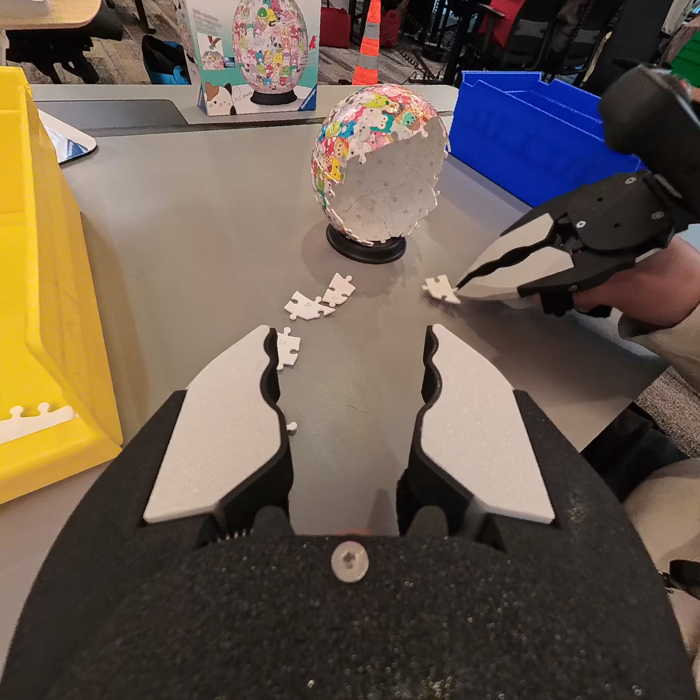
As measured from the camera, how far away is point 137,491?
0.06 metres

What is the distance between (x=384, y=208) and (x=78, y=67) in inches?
69.15

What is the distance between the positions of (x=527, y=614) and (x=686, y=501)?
1.107 ft

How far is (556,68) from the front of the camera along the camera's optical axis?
251.3cm

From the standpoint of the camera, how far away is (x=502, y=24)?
2178mm

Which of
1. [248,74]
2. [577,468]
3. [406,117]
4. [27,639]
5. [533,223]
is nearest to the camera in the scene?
[27,639]

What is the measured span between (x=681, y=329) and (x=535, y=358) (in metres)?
0.10

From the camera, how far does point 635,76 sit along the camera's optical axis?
0.522 ft

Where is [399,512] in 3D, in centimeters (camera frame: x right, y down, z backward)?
(3.0, 9.8, -18.6)

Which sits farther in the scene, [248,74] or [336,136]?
[248,74]

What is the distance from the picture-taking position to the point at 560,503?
2.38 inches

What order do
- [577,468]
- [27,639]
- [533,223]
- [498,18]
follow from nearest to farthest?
[27,639], [577,468], [533,223], [498,18]

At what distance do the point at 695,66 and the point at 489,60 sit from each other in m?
1.77

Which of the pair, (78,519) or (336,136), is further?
(336,136)

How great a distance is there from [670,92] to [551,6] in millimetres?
3262

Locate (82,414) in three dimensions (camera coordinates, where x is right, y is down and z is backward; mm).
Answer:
(-113, 27, -131)

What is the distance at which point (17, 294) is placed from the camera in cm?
23.3

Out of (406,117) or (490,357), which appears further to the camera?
(490,357)

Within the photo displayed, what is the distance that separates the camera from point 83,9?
28.9cm

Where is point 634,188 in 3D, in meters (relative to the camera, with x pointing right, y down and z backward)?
(0.205, -0.117, -0.216)

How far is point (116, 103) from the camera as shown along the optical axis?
447 millimetres

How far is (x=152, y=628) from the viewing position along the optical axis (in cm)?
4.3

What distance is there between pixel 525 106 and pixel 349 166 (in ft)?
1.06
